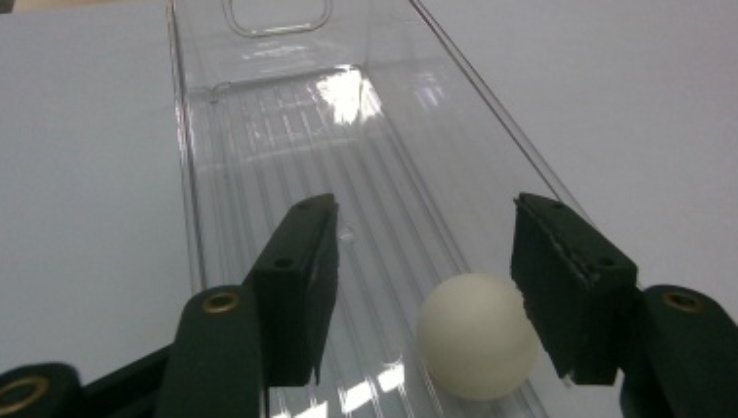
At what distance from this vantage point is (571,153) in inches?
9.06

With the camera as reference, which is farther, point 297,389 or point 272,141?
point 272,141

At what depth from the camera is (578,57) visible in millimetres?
288

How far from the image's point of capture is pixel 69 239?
18.8 centimetres

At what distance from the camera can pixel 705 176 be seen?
0.22 m

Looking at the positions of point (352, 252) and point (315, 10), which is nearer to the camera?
point (352, 252)

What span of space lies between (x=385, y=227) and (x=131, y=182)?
124 millimetres

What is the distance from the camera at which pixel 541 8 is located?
0.33 meters

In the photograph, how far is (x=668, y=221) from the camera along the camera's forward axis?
0.20 metres

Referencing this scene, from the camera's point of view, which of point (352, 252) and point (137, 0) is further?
point (137, 0)

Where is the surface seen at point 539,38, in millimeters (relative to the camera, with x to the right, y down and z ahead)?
(124, -124, 300)

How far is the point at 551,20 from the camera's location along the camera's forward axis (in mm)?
316

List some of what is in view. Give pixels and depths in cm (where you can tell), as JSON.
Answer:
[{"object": "long clear plastic tray", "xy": [180, 163]}, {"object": "white ball", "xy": [479, 336], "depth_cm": 12.9}]

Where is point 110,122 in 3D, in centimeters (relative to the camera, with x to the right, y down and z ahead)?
(-14.0, -4.7, 23.2)

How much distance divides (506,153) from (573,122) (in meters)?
0.05

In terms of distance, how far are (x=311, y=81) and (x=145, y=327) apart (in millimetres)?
162

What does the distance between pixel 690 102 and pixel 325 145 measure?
0.24 meters

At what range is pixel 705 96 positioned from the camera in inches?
10.52
